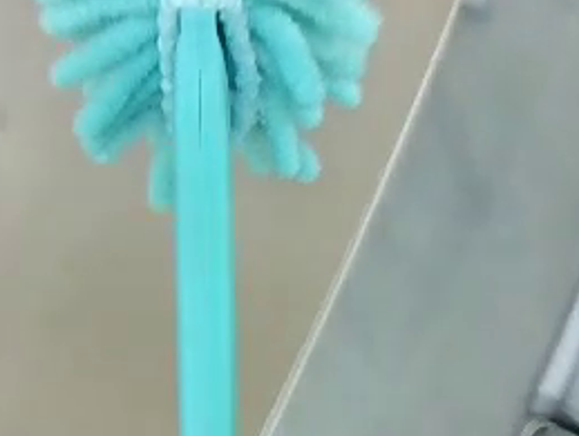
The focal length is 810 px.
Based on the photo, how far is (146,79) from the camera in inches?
6.00

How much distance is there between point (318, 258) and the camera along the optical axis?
478 mm

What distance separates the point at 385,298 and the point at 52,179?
0.971 m

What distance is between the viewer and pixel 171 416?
18.65 inches

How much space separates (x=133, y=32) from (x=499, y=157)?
1289 millimetres

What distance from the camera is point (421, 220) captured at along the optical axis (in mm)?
1354

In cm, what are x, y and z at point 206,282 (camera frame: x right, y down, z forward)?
(-1.3, 1.0, 12.8)

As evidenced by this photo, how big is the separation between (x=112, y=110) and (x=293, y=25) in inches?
1.50

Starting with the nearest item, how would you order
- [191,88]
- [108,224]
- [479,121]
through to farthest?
[191,88], [108,224], [479,121]

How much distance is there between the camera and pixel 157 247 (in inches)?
18.11

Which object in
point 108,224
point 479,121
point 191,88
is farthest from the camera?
point 479,121

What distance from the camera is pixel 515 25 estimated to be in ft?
4.439

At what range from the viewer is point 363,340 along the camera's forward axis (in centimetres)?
135.8

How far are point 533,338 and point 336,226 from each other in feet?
3.472

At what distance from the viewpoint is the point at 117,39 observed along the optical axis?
5.83 inches

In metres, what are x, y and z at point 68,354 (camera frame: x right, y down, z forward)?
(-0.128, 0.079, 0.458)

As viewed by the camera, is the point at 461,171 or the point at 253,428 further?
the point at 461,171

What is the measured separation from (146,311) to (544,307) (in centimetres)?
111.1

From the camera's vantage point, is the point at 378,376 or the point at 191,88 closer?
the point at 191,88

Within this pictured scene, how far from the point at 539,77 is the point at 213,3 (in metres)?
1.333

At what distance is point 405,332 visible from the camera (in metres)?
1.373

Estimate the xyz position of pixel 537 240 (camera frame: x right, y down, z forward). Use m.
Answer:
(0.441, 0.033, 1.406)

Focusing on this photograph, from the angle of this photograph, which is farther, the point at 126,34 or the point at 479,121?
the point at 479,121
